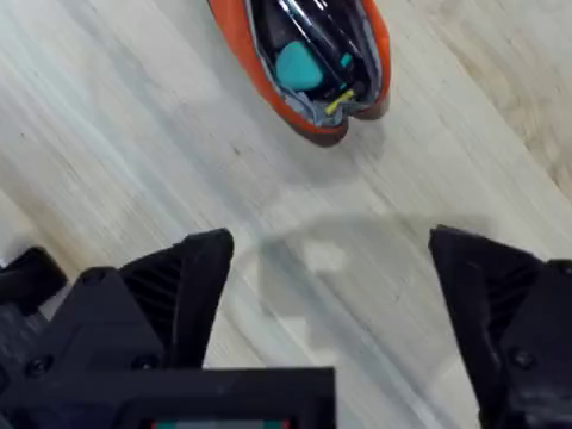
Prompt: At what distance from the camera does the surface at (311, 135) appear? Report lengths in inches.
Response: About 15.8 inches from the camera.

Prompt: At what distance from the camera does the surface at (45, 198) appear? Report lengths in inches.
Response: About 16.8 inches from the camera.

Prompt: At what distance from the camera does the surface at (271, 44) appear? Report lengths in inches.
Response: About 14.7 inches from the camera.

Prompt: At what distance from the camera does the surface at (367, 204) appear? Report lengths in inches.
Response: About 15.7 inches from the camera.

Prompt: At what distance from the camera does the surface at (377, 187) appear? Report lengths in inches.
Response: About 15.6 inches from the camera.

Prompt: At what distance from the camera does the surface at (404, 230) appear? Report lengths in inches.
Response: About 15.6 inches from the camera.

